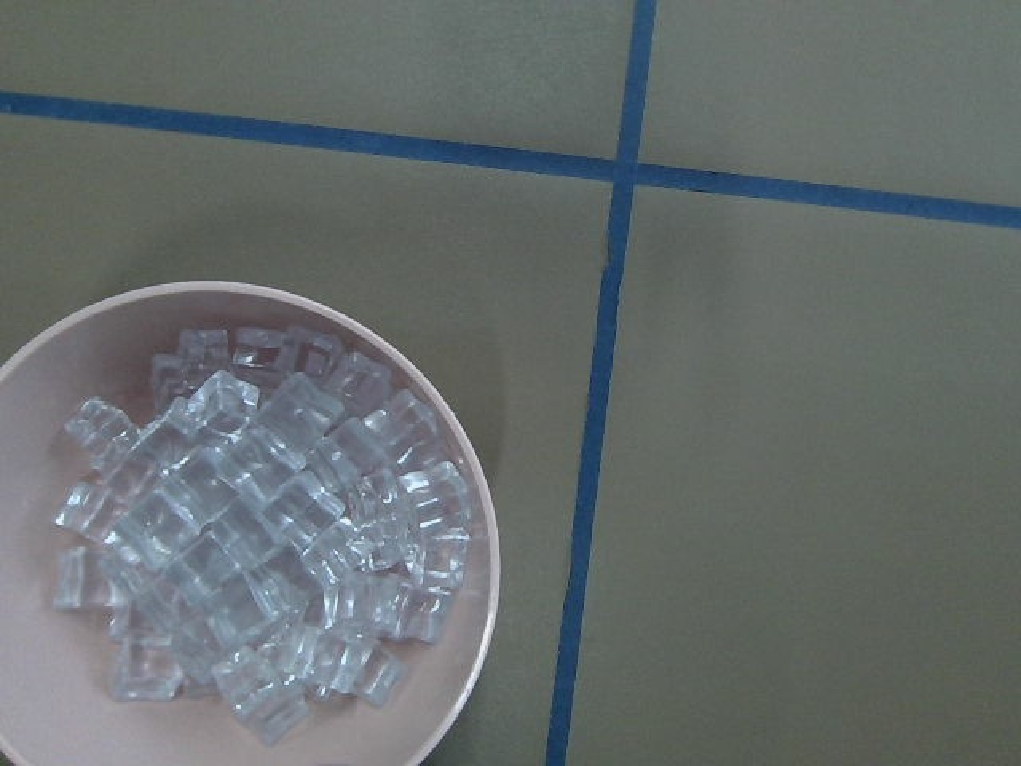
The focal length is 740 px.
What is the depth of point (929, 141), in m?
0.354
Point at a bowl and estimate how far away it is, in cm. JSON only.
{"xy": [61, 718], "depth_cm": 28.7}
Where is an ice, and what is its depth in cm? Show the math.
Location: (83, 583)
Endpoints: (87, 548), (87, 608)
Span in the image = 608 - 548 = 60 px
Actual span ≈ 2.5 cm
Depth = focal length × actual span / span in the image = 740 × 2.5 / 60 = 30.8 cm
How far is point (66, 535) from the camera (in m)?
0.312
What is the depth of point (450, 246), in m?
0.351
